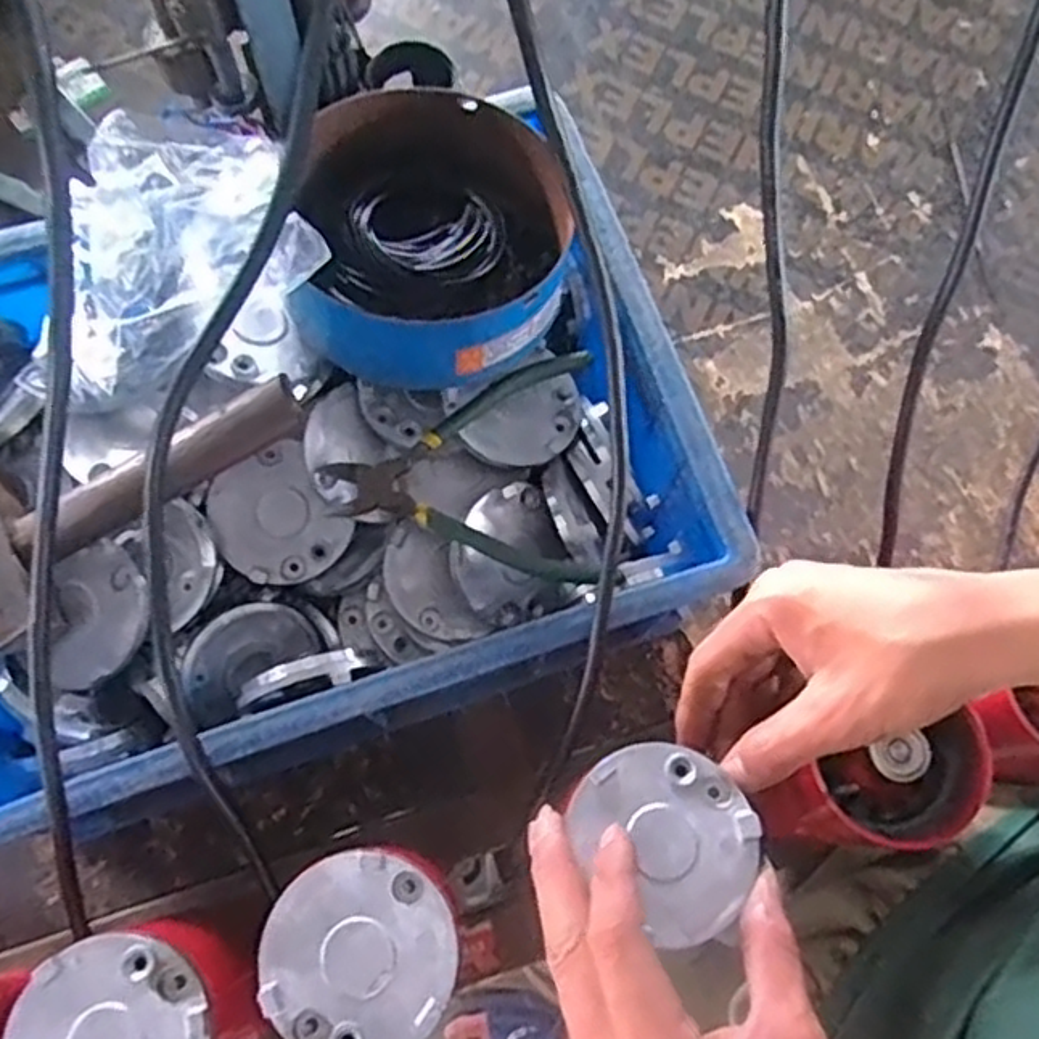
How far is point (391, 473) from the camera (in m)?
0.448
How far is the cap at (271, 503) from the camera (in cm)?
47.5
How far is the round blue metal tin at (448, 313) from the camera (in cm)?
45.3
